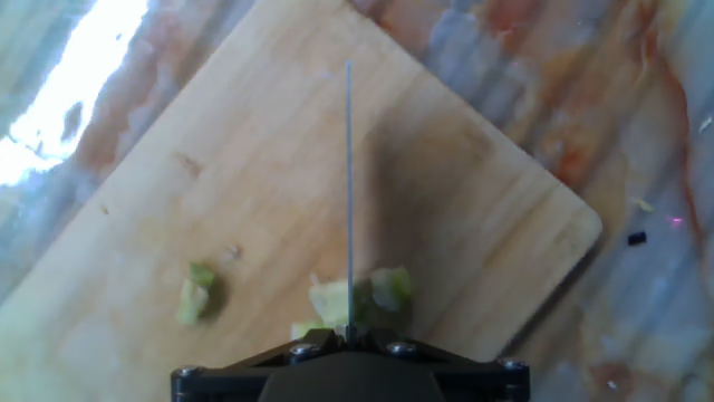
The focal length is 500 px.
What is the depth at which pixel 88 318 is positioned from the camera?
0.292 metres

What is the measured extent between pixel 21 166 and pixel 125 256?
9.1cm

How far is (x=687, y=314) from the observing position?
30.9 centimetres

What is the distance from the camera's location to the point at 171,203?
29.2 centimetres

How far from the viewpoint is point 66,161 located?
12.20 inches

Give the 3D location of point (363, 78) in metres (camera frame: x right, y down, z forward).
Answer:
(0.001, -0.068, 0.291)

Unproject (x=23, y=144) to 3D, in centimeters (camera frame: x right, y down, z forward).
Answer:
(-20.6, -3.2, 31.0)

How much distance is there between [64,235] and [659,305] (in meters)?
0.357

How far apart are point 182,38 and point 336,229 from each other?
0.150m

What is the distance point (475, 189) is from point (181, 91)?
18.5 centimetres

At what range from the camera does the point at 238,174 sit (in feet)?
0.956

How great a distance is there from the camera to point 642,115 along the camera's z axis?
12.08 inches

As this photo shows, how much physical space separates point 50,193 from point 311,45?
18.4cm

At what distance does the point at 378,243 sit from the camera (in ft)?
0.958

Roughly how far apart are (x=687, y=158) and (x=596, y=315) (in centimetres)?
11.0

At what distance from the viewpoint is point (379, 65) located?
0.291 meters

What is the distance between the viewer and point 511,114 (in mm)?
308

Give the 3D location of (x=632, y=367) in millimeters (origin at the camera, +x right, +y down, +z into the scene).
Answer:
(166, 105, 309)
